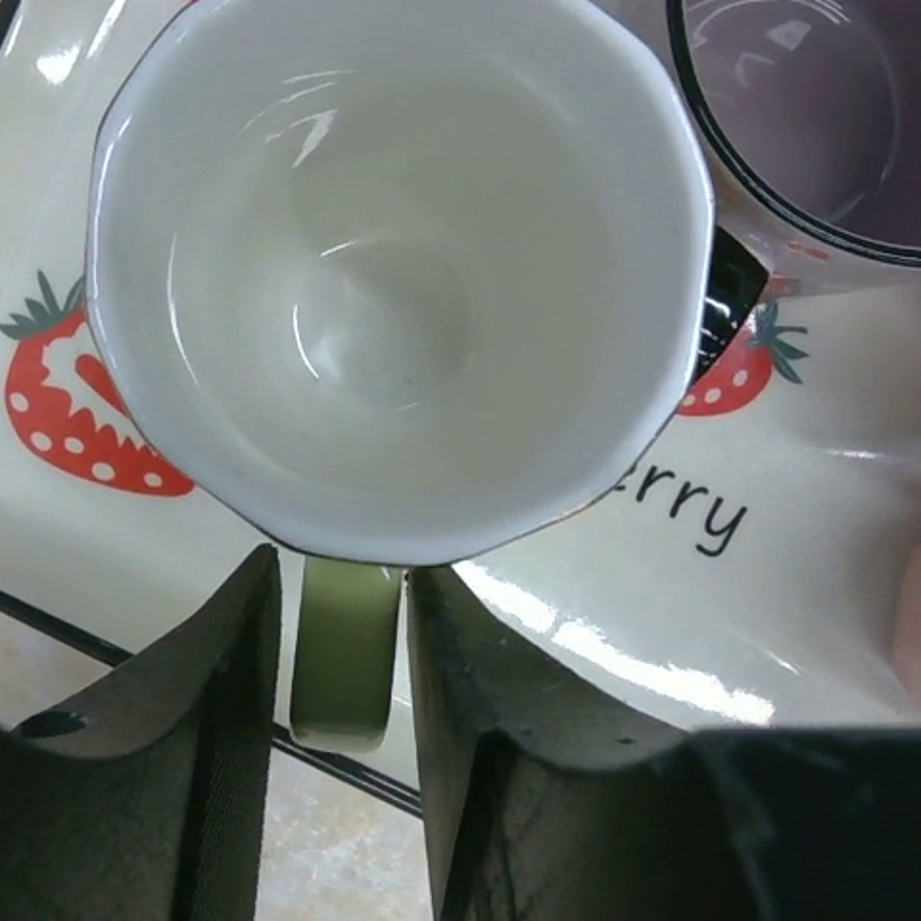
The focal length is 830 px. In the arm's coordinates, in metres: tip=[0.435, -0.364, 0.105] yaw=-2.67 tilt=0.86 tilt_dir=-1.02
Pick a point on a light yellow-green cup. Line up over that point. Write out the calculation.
Light yellow-green cup: at (400, 210)
Spot straight below the gripper: (344, 568)
Gap right in the picture ≈ 0.010 m
Gap up in the picture ≈ 0.059 m
Picture right, in the arm's axes = (cos(yaw), sin(yaw)) = (cos(-2.67), sin(-2.67)) = (-0.891, -0.454)
Picture up, in the arm's axes = (-sin(yaw), cos(yaw)) = (0.454, -0.891)
Move = gap right × picture right + gap up × picture up = 0.010 × (-0.891, -0.454) + 0.059 × (0.454, -0.891) = (0.018, -0.057) m
New position = tip + move = (0.435, -0.364) + (0.018, -0.057) = (0.453, -0.421) m
Distance to move = √(0.018² + (-0.057)²) = 0.060 m
Lined up before the move (within 0.02 m)? 0.060 ≥ 0.02, so no
